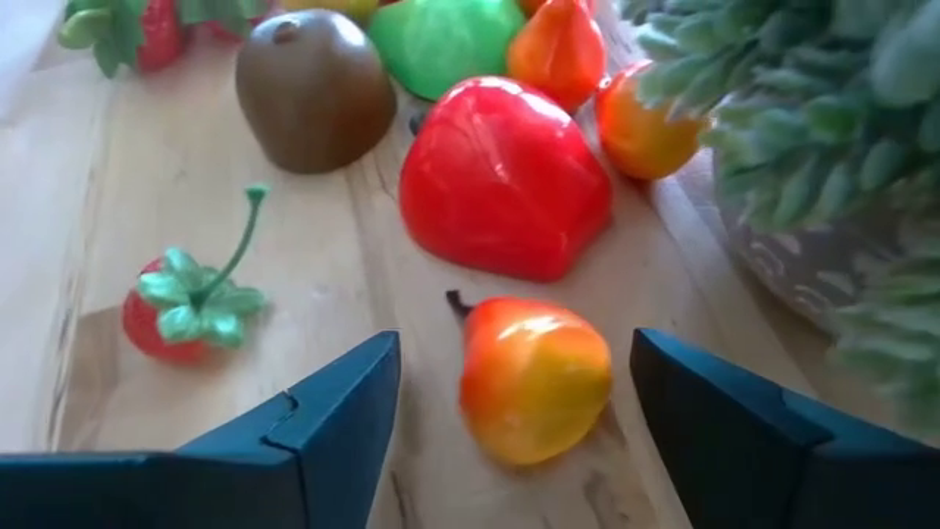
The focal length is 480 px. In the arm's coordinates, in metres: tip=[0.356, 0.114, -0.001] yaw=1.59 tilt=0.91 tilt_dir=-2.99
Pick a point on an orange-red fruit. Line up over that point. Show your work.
Orange-red fruit: at (535, 378)
Going straight down, the gripper lands at: (525, 344)
Gap right in the image ≈ 0.003 m
Gap up in the image ≈ -0.014 m
Image right, in the arm's axes = (cos(yaw), sin(yaw)) = (cos(1.59), sin(1.59)) = (-0.019, 1.000)
Image up, in the arm's axes = (-sin(yaw), cos(yaw)) = (-1.000, -0.019)
Move = gap right × image right + gap up × image up = 0.003 × (-0.019, 1.000) + (-0.014) × (-1.000, -0.019) = (0.014, 0.003) m
Target = tip + move = (0.356, 0.114) + (0.014, 0.003) = (0.370, 0.117) m
Length of the move = √(0.014² + 0.003²) = 0.014 m
Lined up to begin with (within 0.02 m)? 0.014 < 0.02, so yes
